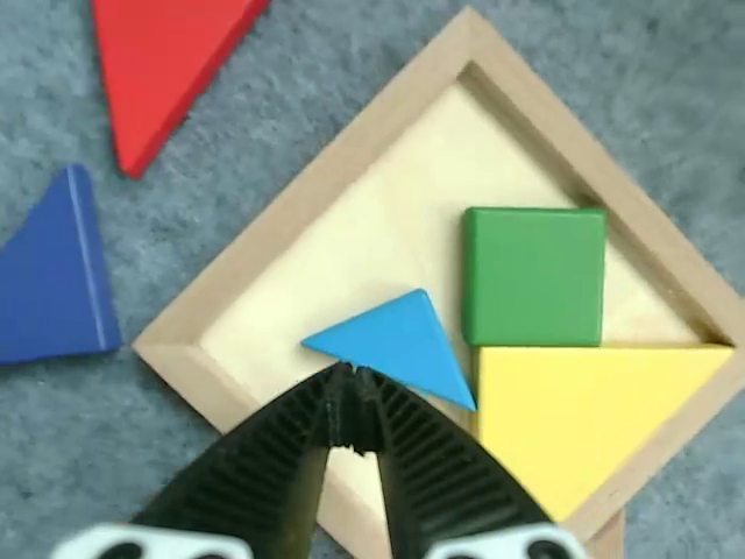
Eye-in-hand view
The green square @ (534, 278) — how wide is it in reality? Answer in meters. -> 0.036 m
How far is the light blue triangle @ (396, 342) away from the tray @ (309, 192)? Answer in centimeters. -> 4.4 cm
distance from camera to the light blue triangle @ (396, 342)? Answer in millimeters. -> 135 mm
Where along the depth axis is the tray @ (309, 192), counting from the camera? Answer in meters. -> 0.131 m
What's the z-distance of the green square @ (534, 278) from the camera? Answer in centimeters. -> 13.4 cm
